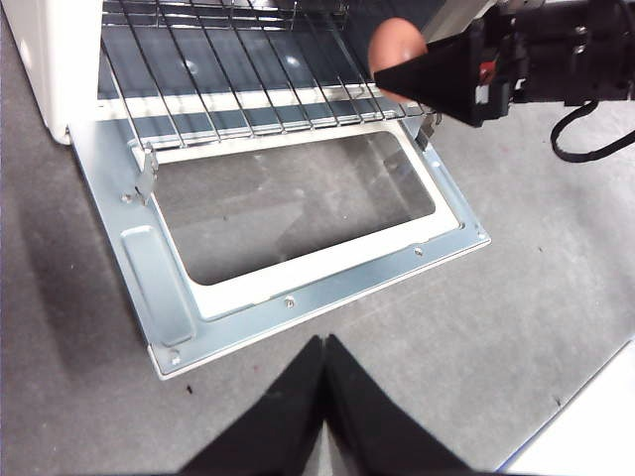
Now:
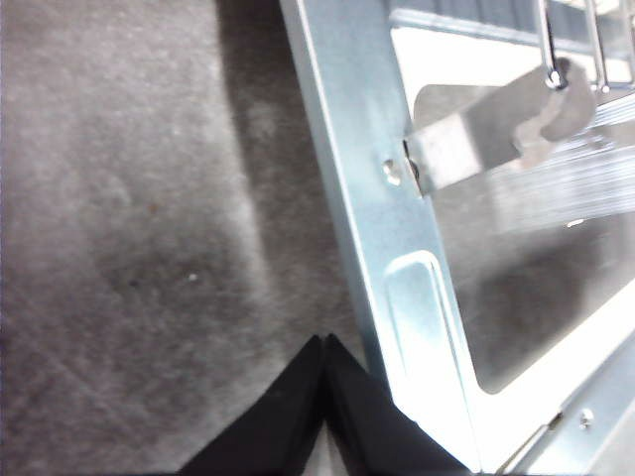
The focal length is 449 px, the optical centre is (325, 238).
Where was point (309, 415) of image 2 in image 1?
on the gripper
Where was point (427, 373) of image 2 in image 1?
[174, 274]
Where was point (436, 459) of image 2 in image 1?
on the gripper
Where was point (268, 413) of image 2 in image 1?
on the gripper
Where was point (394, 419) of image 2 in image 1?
on the gripper
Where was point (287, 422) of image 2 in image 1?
on the gripper
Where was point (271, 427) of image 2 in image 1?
on the gripper
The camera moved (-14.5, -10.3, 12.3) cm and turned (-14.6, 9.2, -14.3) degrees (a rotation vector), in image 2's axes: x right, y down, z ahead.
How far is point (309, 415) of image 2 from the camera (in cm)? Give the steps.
In image 1: it moves with the camera, so can't triangulate
Estimated depth ≈ 9.2 cm
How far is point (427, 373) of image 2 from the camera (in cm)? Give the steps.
In image 1: (174, 274)
Lens distortion: small
Without the rotation = (174, 274) rotated by (14.6, -9.2, 14.3) degrees = (94, 106)
Disparity in x = 94 - 427 = -333 px
Pixels from centre = 94 - 325 = -231 px
Depth = (focal length × move right - pixels from centre × move ahead) / disparity = (449 × (-14.5) - (-231) × 12.3) / (-333) = (-6510.5 - (-2841.3)) / (-333) = -3669.2 / (-333) = 11.0 cm
